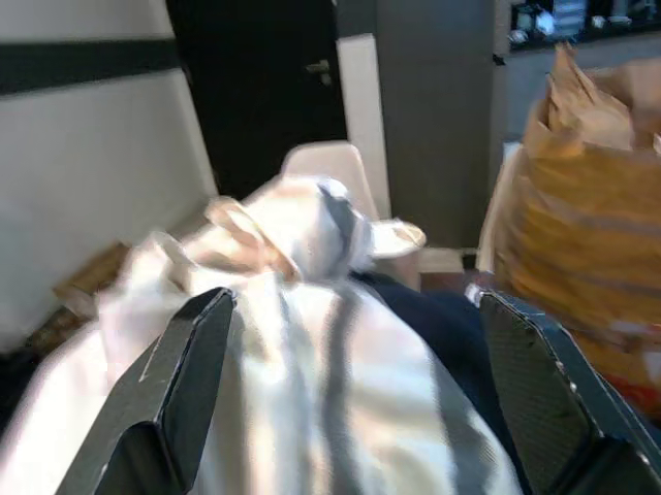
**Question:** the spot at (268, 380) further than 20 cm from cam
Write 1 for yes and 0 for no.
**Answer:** 0

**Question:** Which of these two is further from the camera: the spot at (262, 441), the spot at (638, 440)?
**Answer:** The spot at (262, 441) lies farther out.

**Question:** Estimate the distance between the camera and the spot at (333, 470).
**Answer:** The camera is 10.7 cm from the spot at (333, 470).

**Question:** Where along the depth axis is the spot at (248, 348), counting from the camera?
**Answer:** Roughly 11.0 cm.

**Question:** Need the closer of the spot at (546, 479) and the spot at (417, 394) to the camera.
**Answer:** That's the spot at (546, 479).

